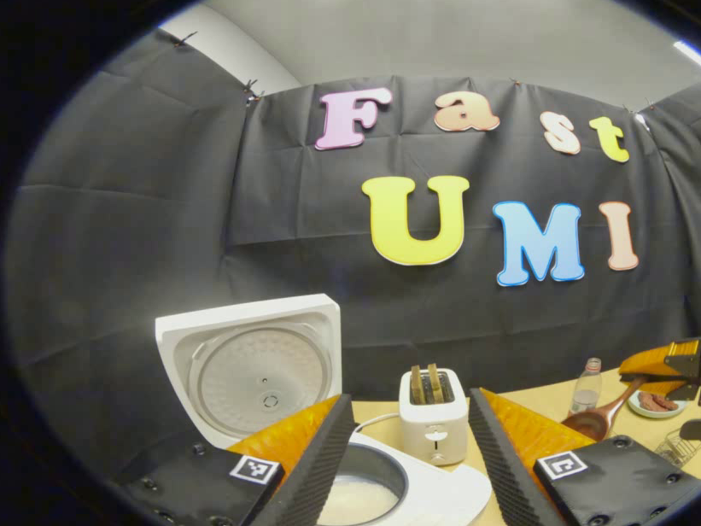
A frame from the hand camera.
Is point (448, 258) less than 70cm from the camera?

No.

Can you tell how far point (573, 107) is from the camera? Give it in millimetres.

~725mm.

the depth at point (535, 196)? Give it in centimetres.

~79.9cm.

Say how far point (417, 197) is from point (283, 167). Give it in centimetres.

~53.0cm.

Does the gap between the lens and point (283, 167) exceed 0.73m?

Yes.

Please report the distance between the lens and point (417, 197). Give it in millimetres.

~902mm.

